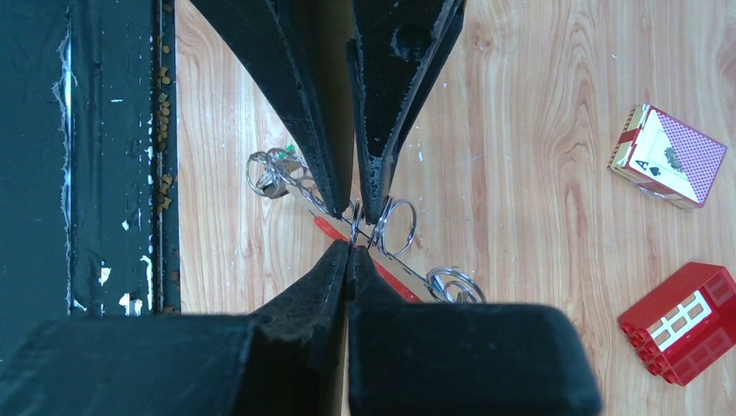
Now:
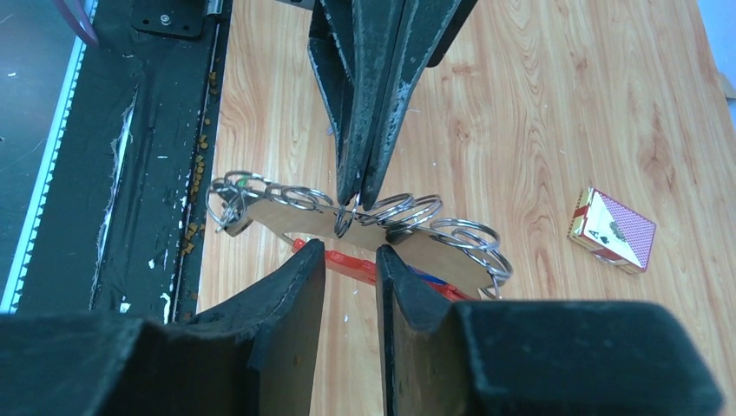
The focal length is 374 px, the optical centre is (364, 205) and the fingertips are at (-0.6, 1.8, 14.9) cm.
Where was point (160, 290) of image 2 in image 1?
[139, 253]
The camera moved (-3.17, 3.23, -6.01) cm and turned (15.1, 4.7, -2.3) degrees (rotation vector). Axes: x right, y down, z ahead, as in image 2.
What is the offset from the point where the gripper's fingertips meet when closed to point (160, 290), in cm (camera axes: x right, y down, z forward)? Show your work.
Same point in image 1: (139, 253)
Lens distortion: small
With the camera's turn undone = (139, 253) rotated by (-15.1, -4.7, 2.3) degrees = (72, 354)
Shift in x = 72 - 160 = -88 px
Pixels from centre = 72 - 364 = -292 px
Depth = (focal length * move right - pixels from centre * move ahead) / shift = (374 * (-3.17) - (-292) * (-6.01)) / (-88) = (-1185.58 - 1754.92) / (-88) = -2940.5 / (-88) = 33.4 cm
Right of the camera ~ -18.4 cm
Down from the camera ~ 7.7 cm
Offset = (right, down, depth) - fingertips = (-18.4, 7.7, 33.4) - (-0.6, 1.8, 14.9) = (-17.8, 5.9, 18.5) cm
Is that point where the fingertips would close? no
